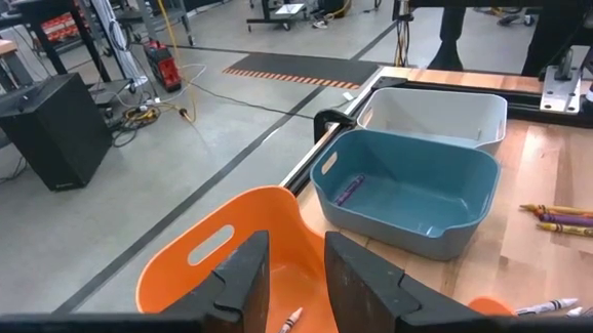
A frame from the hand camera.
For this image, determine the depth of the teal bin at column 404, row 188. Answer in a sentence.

The camera sees the teal bin at column 404, row 188 at a depth of 19.3 inches.

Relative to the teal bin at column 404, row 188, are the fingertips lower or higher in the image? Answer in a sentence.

The fingertips are lower in the image.

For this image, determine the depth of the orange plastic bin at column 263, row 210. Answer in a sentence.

The camera sees the orange plastic bin at column 263, row 210 at a depth of 14.7 inches.

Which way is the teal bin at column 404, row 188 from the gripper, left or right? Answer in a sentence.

Relative to the gripper, the teal bin at column 404, row 188 is on the right.

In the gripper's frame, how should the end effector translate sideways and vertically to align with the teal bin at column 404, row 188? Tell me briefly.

Go 7.5 inches right and 4.4 inches down.

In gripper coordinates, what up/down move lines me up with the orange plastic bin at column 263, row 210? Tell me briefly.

The gripper should go 3.8 inches down.

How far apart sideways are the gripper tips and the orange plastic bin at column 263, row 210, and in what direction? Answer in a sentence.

Seen from the wrist camera, the orange plastic bin at column 263, row 210 is offset from the fingertips by 0.6 inches left.

